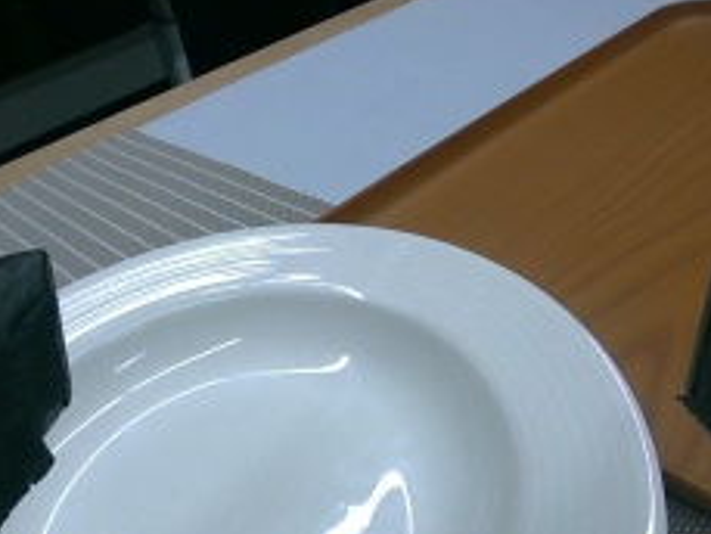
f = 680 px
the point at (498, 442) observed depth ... 0.173 m.
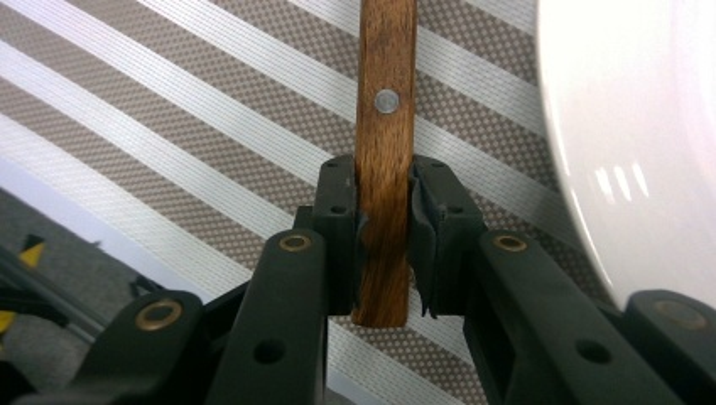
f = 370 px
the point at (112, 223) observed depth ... 0.129 m.
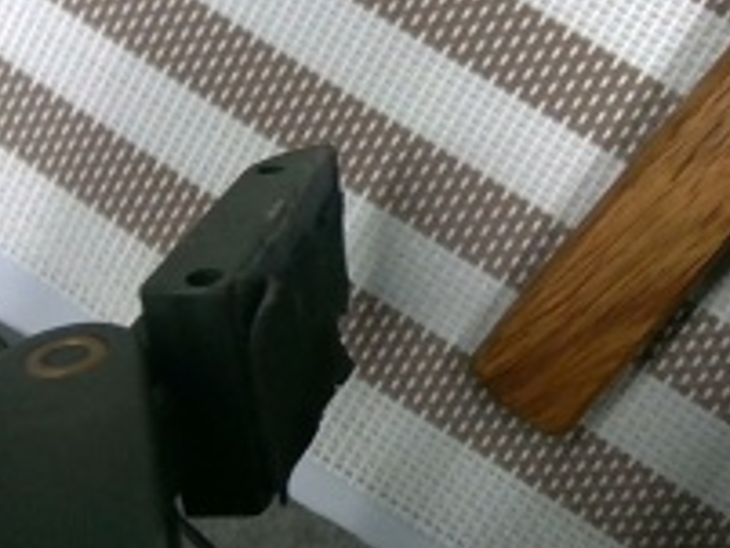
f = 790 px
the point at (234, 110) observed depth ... 0.119 m.
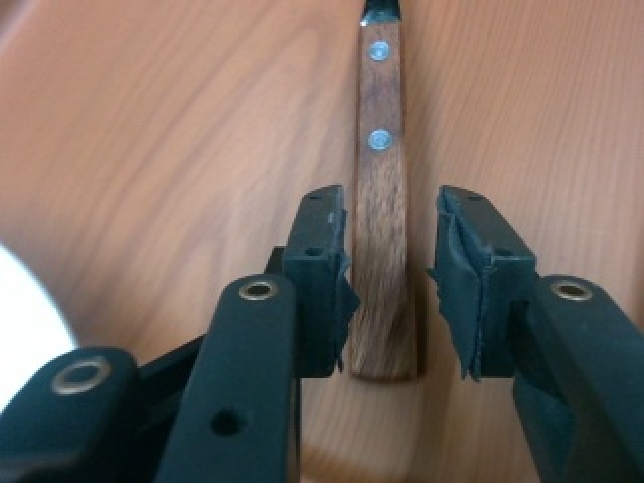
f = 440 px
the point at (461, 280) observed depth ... 0.082 m.
